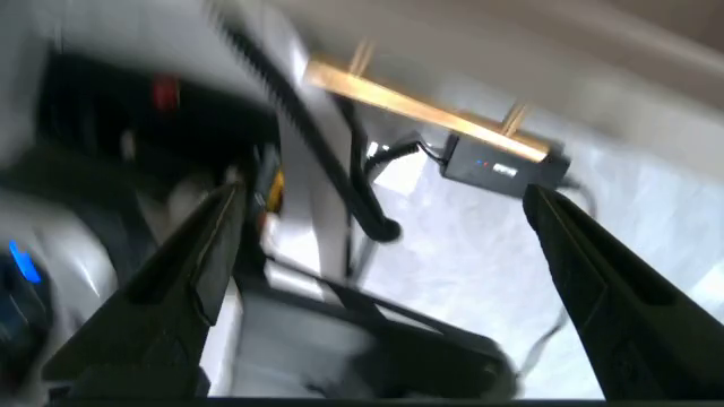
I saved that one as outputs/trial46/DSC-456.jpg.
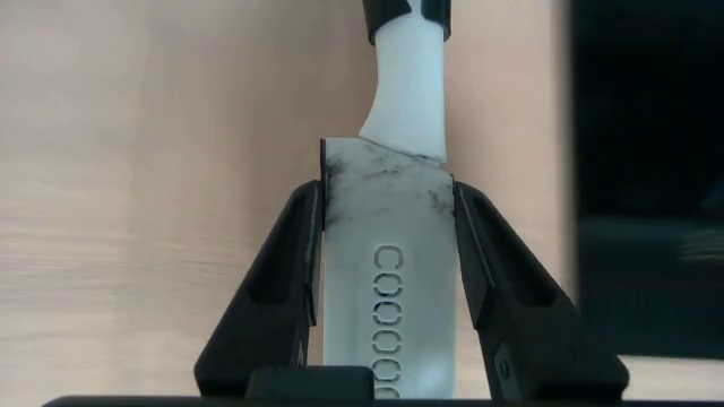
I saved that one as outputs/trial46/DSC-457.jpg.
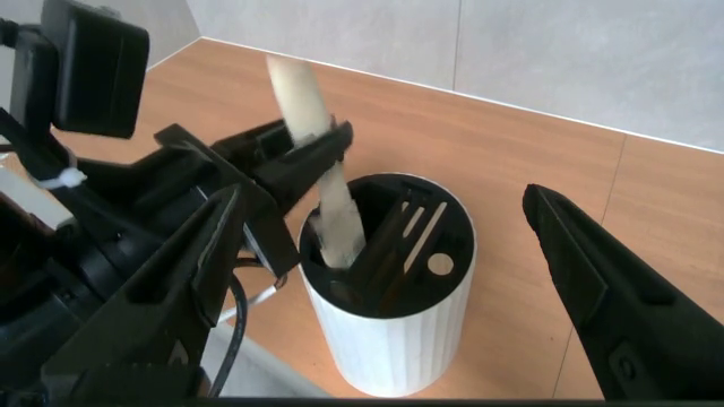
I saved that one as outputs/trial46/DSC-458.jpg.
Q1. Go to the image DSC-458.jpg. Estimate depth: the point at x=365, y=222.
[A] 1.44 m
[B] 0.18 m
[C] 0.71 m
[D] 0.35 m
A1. D

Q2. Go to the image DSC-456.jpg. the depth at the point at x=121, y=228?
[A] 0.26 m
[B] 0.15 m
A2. A

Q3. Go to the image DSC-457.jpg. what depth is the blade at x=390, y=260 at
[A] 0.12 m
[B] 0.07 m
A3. A

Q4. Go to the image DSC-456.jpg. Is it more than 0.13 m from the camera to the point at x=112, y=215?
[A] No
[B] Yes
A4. B

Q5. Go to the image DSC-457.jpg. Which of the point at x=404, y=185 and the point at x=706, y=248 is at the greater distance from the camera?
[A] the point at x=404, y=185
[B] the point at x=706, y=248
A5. B

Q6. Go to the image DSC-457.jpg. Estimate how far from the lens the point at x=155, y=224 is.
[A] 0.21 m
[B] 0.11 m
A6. A

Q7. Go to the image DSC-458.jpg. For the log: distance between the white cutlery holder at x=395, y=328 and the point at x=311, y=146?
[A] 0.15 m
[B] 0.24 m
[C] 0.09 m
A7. A

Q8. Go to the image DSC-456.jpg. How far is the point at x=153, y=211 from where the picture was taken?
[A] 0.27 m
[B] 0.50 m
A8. A

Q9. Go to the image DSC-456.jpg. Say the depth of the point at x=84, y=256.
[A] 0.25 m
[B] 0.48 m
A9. A

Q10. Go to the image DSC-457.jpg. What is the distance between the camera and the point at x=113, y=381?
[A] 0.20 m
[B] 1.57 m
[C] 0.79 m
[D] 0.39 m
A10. A

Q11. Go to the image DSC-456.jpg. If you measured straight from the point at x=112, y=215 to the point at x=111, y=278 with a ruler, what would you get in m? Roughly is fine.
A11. 0.05 m

